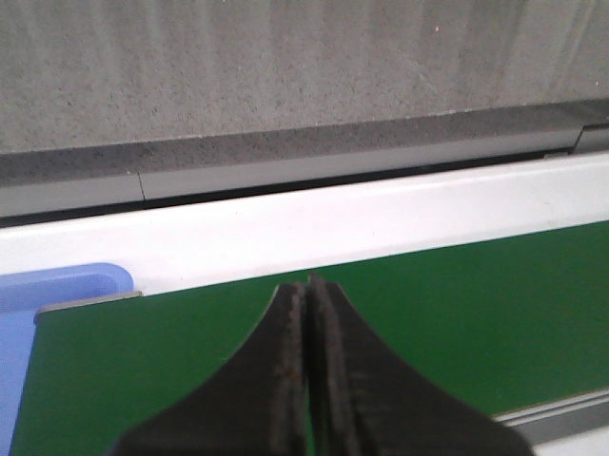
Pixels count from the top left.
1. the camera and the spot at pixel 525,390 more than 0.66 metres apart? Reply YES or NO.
NO
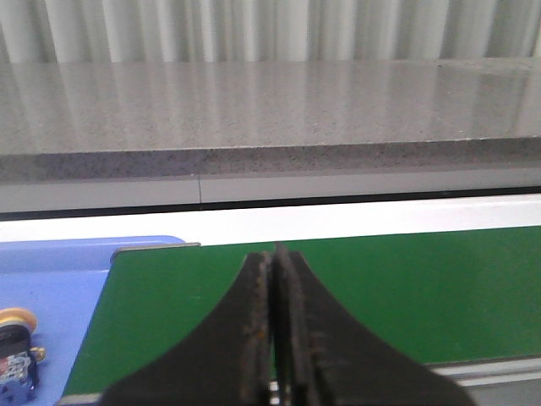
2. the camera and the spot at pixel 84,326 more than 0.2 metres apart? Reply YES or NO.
YES
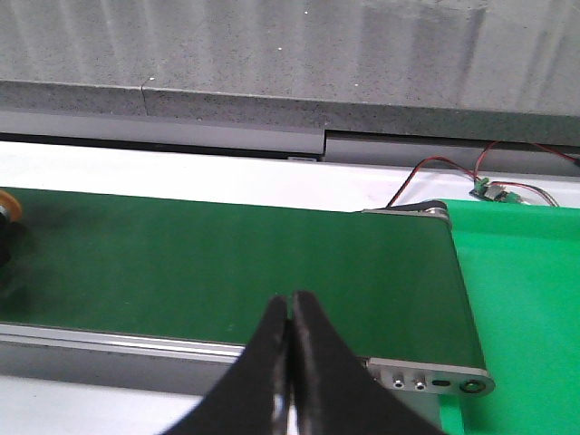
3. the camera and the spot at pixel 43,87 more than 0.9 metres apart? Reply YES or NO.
NO
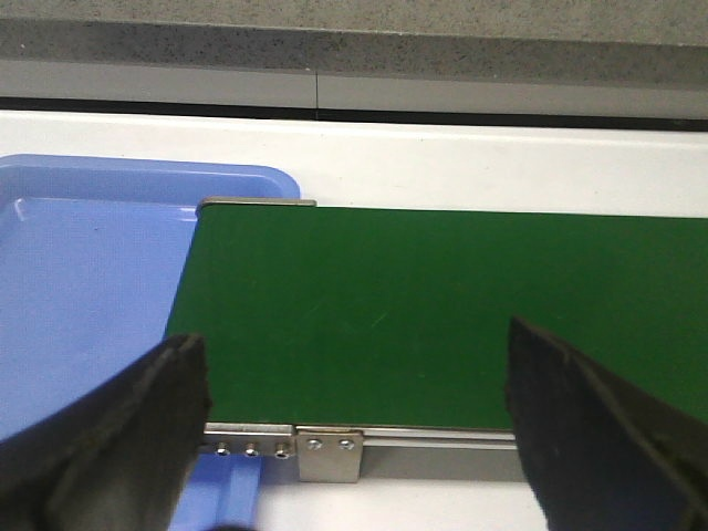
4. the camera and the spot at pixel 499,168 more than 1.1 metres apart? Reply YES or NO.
NO
